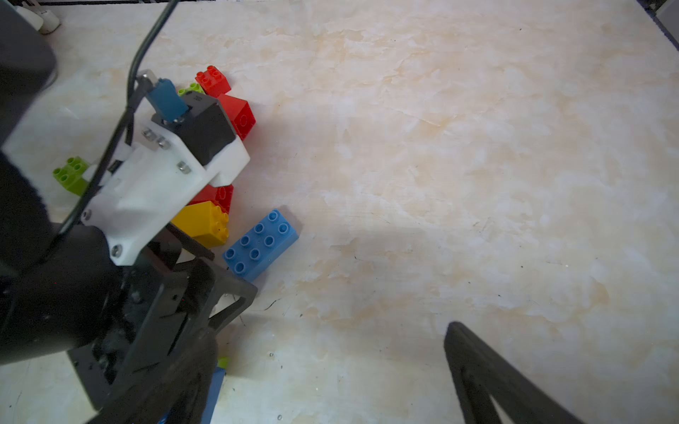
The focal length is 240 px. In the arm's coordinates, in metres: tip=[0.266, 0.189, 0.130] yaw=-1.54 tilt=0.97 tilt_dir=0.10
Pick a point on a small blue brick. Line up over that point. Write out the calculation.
Small blue brick: at (260, 246)
Where the gripper would land: (345, 342)
Error right in the image ≈ -0.076 m
Error up in the image ≈ 0.072 m
Image right, in the arm's axes = (cos(yaw), sin(yaw)) = (cos(-1.54), sin(-1.54)) = (0.031, -1.000)
Image up, in the arm's axes = (-sin(yaw), cos(yaw)) = (1.000, 0.031)
Move = error right × image right + error up × image up = -0.076 × (0.031, -1.000) + 0.072 × (1.000, 0.031) = (0.070, 0.078) m
Goal = tip + move = (0.266, 0.189) + (0.070, 0.078) = (0.336, 0.267) m
Length of the move = √(0.070² + 0.078²) = 0.105 m
Lined up to begin with (within 0.02 m)? 0.105 ≥ 0.02, so no
